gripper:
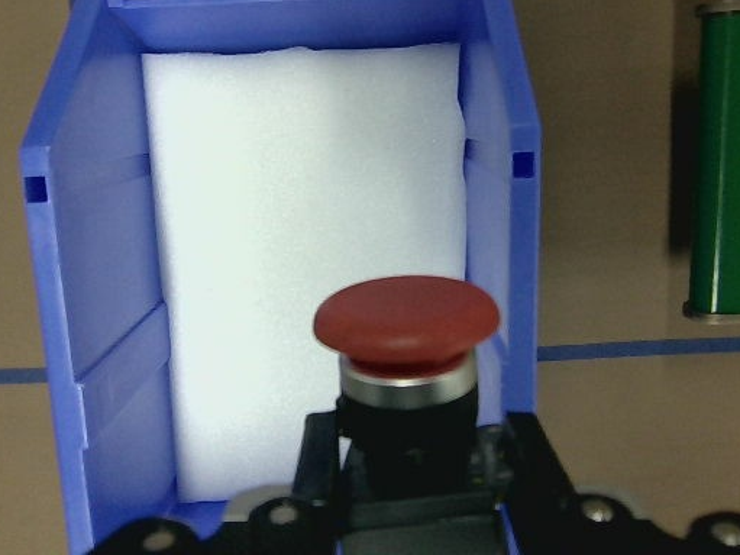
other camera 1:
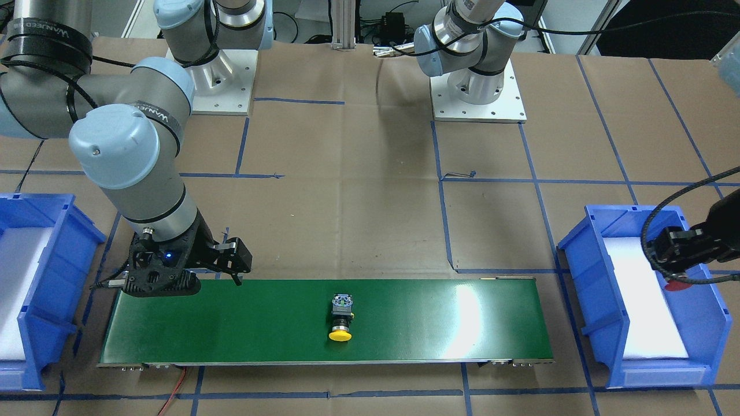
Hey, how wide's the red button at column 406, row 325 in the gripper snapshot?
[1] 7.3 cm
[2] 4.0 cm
2
